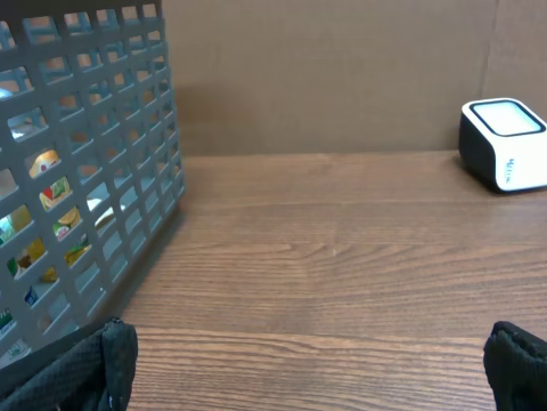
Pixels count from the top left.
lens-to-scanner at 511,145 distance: 41 cm
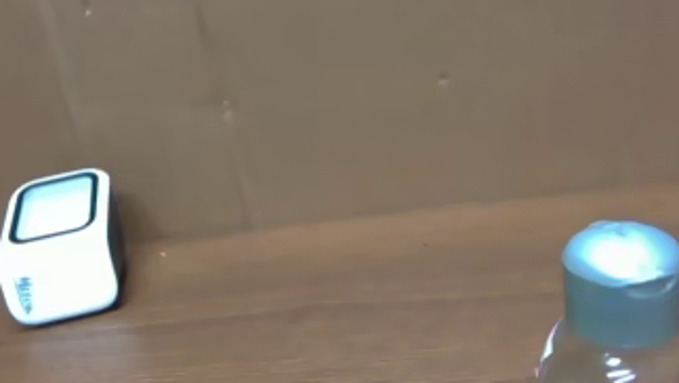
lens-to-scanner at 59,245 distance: 52 cm
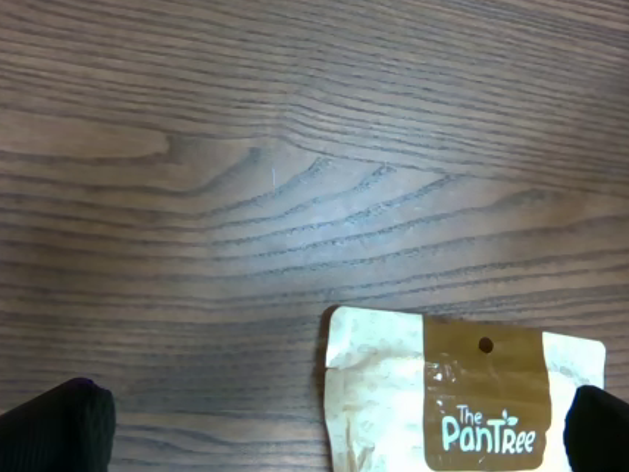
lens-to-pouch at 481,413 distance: 21 cm
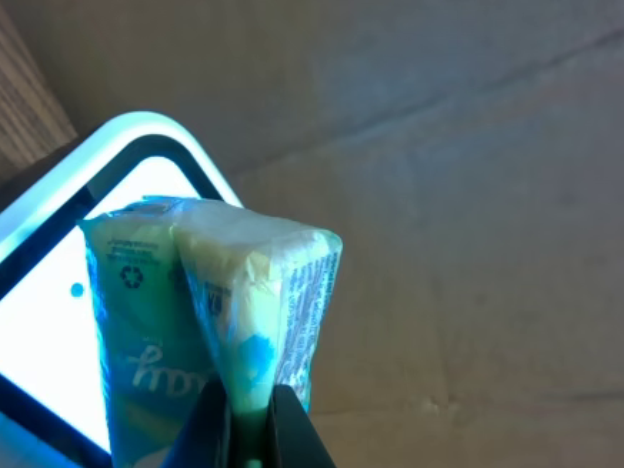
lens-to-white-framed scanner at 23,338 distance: 10 cm
